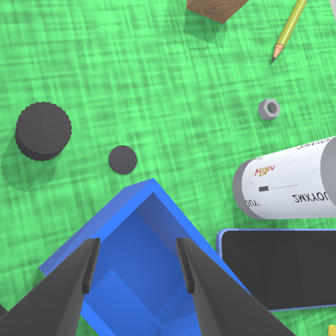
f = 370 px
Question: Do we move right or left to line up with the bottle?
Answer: right

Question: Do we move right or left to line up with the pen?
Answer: right

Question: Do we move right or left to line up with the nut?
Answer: right

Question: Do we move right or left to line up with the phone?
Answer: right

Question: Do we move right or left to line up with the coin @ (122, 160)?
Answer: left

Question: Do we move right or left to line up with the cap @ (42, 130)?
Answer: left

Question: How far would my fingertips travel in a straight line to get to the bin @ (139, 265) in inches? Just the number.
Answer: 5.8

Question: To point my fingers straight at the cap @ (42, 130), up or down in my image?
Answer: up

